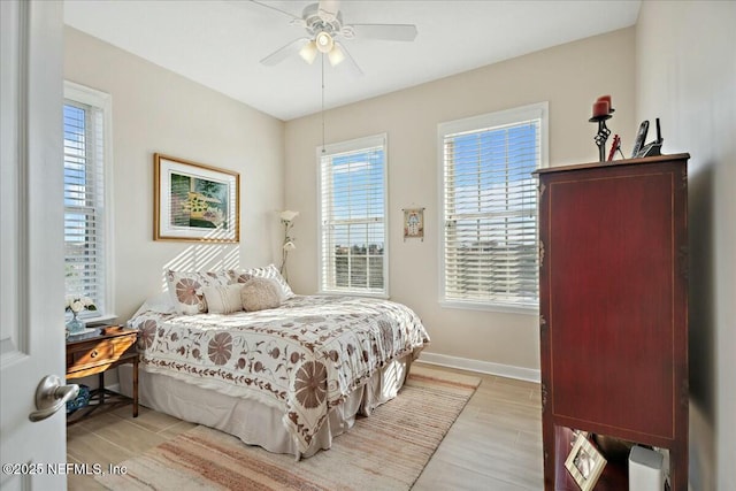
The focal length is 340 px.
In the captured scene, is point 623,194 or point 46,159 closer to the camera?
point 46,159

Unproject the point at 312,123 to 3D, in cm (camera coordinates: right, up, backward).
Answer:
(-73, 160, -448)

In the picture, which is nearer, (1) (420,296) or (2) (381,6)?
(2) (381,6)

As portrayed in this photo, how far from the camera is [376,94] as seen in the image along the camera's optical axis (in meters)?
3.95

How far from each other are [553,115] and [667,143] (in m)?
1.35

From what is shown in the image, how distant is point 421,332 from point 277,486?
1761 mm

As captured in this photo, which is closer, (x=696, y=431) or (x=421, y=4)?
(x=696, y=431)

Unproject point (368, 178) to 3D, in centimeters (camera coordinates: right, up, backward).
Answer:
(1, 80, -408)

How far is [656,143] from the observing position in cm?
147

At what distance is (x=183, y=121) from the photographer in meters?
3.48

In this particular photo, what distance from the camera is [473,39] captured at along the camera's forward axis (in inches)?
115

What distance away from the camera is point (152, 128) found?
126 inches

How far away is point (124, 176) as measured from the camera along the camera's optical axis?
299 centimetres

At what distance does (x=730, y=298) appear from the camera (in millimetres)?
1127

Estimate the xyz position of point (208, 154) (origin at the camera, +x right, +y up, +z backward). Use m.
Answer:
(-1.74, 0.99, -3.73)

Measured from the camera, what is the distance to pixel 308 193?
453 centimetres

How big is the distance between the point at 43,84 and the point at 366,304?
8.71ft

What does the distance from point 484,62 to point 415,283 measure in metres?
2.31

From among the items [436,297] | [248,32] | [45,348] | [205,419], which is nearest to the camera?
[45,348]

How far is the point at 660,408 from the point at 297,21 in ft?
9.67

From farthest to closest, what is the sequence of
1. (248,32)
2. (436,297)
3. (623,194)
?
1. (436,297)
2. (248,32)
3. (623,194)

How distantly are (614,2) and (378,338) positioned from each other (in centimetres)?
303

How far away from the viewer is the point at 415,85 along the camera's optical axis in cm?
374
